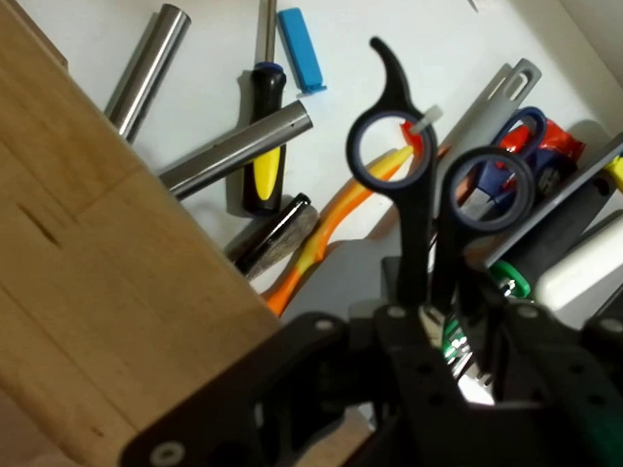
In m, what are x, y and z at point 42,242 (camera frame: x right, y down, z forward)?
(-0.068, 0.002, 0.131)

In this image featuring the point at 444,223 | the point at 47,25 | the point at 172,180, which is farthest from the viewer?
the point at 47,25

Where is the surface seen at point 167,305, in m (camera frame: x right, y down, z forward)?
(-0.038, 0.019, 0.135)

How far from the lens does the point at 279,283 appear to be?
0.328 m

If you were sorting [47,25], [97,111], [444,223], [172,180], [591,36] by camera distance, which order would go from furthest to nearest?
1. [591,36]
2. [47,25]
3. [172,180]
4. [444,223]
5. [97,111]

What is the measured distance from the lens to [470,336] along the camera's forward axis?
0.497 ft

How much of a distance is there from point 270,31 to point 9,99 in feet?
0.734

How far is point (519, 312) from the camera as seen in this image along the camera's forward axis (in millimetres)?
124

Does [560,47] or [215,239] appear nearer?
[215,239]

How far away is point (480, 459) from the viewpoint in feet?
0.234

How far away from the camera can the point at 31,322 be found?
130 mm

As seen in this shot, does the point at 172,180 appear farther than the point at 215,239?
No

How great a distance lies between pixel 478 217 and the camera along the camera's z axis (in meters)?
0.343

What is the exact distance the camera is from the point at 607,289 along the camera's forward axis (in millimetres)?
364

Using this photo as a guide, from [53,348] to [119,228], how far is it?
3.4 centimetres

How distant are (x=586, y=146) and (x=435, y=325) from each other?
11.21 inches

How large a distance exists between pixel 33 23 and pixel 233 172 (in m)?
0.145

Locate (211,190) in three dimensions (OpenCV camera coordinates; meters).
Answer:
(-0.063, -0.027, 0.322)

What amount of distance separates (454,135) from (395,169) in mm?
57

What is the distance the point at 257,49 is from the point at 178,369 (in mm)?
254

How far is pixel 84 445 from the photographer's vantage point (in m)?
0.131

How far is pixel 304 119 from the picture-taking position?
0.288m

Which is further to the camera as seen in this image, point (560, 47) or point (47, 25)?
point (560, 47)
